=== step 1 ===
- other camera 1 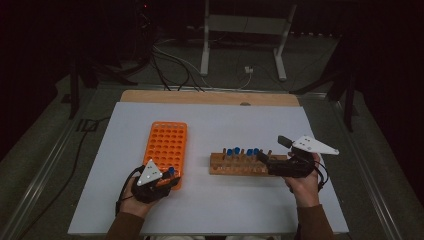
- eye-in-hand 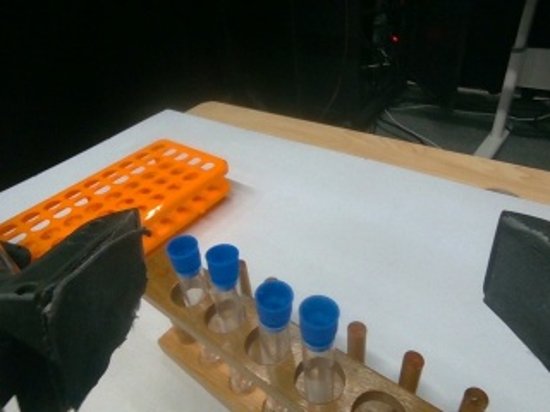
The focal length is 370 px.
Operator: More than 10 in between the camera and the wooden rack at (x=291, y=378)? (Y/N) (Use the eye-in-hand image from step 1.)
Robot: N
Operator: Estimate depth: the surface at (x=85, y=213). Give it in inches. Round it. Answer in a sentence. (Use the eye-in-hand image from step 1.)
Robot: From where the picture was taken, the surface at (x=85, y=213) is about 14 in away.
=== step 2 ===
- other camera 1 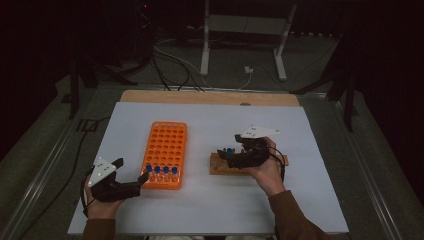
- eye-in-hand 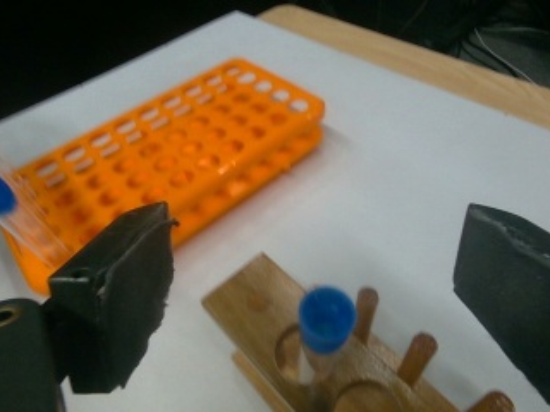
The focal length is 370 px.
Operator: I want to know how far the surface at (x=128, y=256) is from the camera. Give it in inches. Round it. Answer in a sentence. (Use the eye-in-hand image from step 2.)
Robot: From where the picture was taken, the surface at (x=128, y=256) is about 3 in away.
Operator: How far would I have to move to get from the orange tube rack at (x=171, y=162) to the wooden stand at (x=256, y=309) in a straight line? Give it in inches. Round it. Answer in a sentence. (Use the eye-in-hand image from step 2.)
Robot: The estimated distance from the wooden stand at (x=256, y=309) to the orange tube rack at (x=171, y=162) is 6 in.
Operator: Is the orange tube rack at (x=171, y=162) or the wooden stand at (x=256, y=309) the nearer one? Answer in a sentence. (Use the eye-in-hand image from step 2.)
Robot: Comparing the orange tube rack at (x=171, y=162) and the wooden stand at (x=256, y=309), the smaller distance from the camera belongs to the wooden stand.
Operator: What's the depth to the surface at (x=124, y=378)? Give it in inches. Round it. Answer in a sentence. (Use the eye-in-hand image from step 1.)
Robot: The surface at (x=124, y=378) appears at a camera distance of 11 in.
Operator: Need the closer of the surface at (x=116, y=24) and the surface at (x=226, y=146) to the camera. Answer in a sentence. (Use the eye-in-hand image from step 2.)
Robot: Of the surface at (x=116, y=24) and the surface at (x=226, y=146), nearest the camera position is the surface at (x=226, y=146).
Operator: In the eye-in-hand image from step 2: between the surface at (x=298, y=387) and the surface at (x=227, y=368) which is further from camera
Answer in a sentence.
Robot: Checking the surface at (x=298, y=387) against the surface at (x=227, y=368), the farther from the camera turns out to be the surface at (x=227, y=368).
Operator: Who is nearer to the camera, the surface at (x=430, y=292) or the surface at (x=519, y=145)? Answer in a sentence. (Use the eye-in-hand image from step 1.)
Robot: Between the surface at (x=430, y=292) and the surface at (x=519, y=145), the one closer to the camera is the surface at (x=430, y=292).
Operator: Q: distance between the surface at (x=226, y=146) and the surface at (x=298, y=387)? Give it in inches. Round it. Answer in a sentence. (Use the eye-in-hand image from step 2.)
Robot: Taking depth into account, the surface at (x=226, y=146) and the surface at (x=298, y=387) are 8 in apart.
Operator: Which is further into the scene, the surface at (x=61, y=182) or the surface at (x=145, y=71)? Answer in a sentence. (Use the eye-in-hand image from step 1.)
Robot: Looking at the surface at (x=61, y=182) and the surface at (x=145, y=71), the one further back is the surface at (x=145, y=71).
